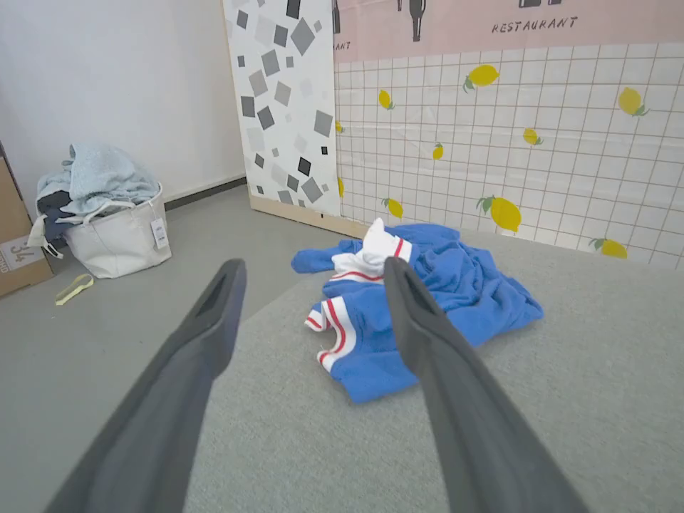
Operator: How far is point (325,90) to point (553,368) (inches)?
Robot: 44 in.
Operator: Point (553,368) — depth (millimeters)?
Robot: 308 mm.
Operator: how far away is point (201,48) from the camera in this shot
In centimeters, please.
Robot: 162 cm.
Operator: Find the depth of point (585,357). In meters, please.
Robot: 0.32 m.
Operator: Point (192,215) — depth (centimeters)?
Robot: 173 cm.
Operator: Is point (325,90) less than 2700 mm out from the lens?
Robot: Yes.
